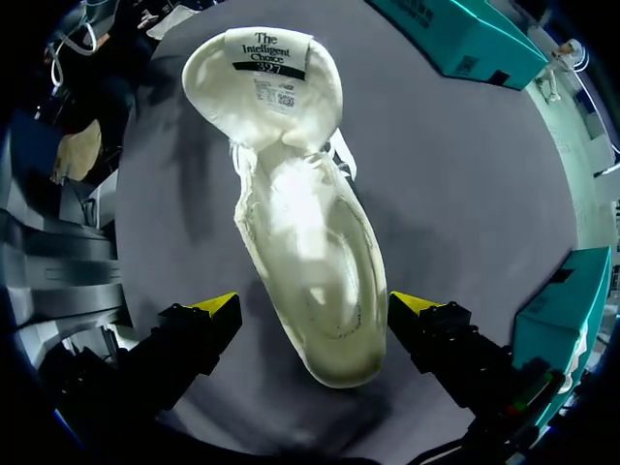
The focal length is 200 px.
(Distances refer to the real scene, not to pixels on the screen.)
Based on this photo, what's the distance between pixel (437, 159) and pixel (356, 90)?
Answer:
roughly 0.137 metres
How far off is pixel (296, 353) from whoever took this picture?
Answer:
0.197 metres.
At what distance from the camera does pixel (423, 102) appear?
Answer:
Maybe 0.221 metres.
For this image, determine the depth of pixel (437, 159).
Answer:
0.210 metres from the camera.
Work out how far pixel (453, 268) is from pixel (423, 102).
Answer:
Looks like 0.224 metres.
Give the depth of pixel (345, 80) relative to the camera.
Answer:
Looks like 0.233 metres.
